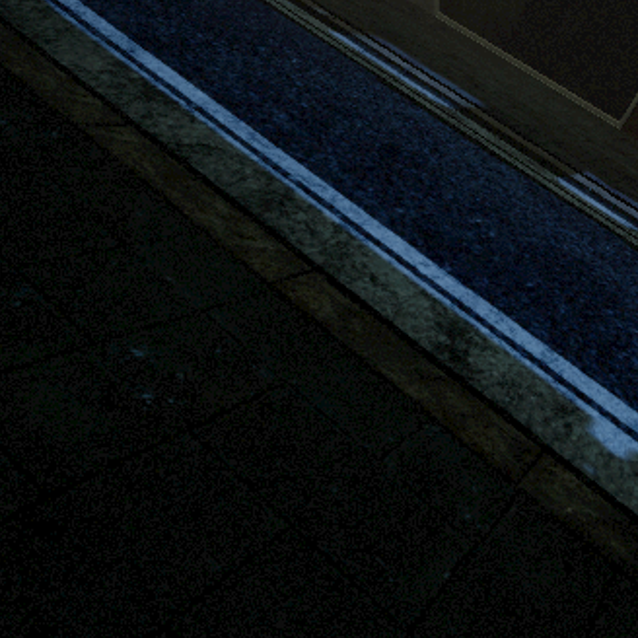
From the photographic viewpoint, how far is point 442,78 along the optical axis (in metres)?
7.33

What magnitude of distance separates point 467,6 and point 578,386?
34.8ft

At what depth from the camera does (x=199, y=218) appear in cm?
281

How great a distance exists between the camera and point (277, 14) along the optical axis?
22.1ft

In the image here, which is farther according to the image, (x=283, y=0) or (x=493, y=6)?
(x=493, y=6)

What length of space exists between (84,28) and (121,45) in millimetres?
227

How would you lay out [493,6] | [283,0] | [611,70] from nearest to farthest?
[283,0]
[611,70]
[493,6]

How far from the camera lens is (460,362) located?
2.69 m

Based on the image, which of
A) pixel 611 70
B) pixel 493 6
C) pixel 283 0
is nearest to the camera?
pixel 283 0

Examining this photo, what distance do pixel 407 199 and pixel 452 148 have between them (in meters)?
1.62

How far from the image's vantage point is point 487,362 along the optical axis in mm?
2727

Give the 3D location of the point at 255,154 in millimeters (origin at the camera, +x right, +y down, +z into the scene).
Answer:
(-320, -904, 3645)

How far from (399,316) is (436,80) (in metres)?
5.22

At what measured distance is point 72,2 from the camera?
453 centimetres

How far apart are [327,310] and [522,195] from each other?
3101 mm

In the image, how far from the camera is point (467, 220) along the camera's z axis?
4.07 m

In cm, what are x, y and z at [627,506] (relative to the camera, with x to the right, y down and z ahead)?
(123, 75, 227)

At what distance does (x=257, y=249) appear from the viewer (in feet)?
9.09

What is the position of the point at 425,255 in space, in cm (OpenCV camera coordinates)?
(60, -34, 339)

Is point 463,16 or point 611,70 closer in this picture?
point 611,70

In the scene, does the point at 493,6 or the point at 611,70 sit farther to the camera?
the point at 493,6

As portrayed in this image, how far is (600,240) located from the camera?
4865 millimetres

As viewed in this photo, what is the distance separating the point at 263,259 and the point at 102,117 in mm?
1178
